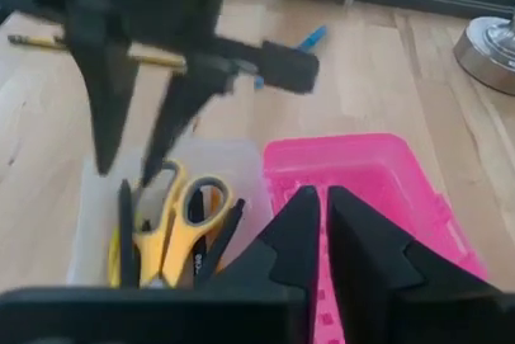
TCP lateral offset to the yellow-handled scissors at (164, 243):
left by 3.6 inches
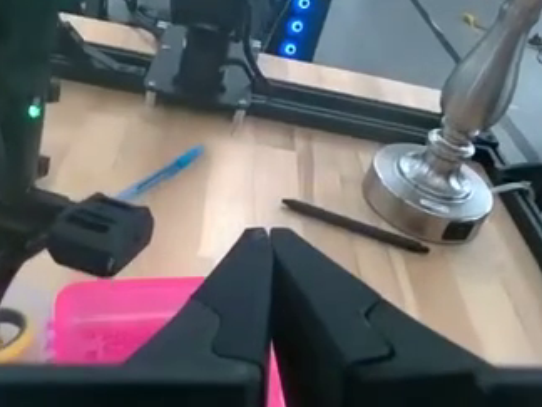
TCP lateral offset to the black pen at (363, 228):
right by 5.1 inches
